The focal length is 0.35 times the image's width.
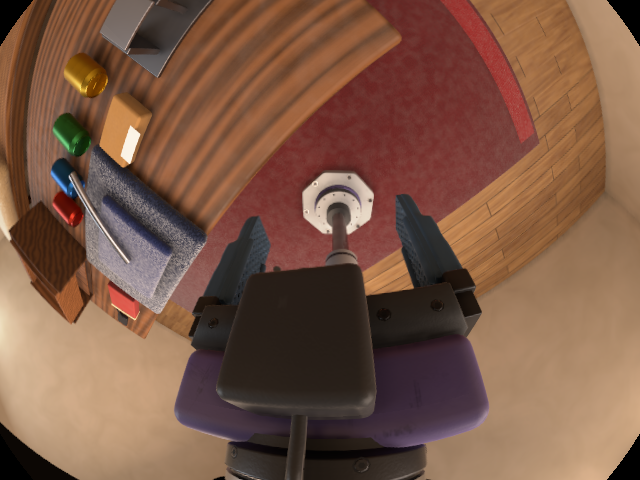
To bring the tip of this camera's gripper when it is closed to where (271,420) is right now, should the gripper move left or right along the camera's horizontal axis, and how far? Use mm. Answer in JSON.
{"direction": "left", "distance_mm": 19}

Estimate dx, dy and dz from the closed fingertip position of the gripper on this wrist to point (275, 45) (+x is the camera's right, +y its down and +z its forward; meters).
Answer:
(-0.069, -0.261, 0.073)

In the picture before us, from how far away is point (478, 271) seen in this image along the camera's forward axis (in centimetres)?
146.7

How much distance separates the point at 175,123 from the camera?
0.296 m

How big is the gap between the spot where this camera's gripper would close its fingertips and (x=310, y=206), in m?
0.995

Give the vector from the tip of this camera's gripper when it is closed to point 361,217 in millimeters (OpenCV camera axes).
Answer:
(212, -105, 1010)

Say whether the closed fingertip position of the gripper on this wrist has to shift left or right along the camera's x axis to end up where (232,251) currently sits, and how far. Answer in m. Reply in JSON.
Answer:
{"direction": "left", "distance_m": 0.057}

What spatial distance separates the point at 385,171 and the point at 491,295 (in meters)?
1.570

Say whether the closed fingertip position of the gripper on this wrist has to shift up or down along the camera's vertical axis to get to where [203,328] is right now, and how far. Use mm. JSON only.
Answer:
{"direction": "down", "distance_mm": 47}

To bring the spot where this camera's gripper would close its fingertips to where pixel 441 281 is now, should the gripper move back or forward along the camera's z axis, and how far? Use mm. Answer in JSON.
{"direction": "back", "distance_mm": 73}

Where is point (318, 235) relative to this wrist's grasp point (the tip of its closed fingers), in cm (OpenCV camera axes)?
(-1.5, -1.3, 113.5)

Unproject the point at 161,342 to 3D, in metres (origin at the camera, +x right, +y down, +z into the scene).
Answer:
(-1.970, 1.274, 2.115)

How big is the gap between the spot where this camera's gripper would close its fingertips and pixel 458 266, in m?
0.094

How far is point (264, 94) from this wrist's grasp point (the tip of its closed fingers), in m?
0.250

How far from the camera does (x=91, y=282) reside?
616 millimetres

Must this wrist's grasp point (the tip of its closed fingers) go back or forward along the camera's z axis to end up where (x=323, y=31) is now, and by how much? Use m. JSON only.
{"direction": "forward", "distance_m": 0.059}

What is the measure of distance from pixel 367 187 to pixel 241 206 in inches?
26.81

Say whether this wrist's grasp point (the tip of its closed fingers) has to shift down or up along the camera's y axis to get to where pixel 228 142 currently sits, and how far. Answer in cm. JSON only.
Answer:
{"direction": "up", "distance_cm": 14.6}

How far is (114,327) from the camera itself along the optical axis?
1717 mm

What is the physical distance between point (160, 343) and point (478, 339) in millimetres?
3406
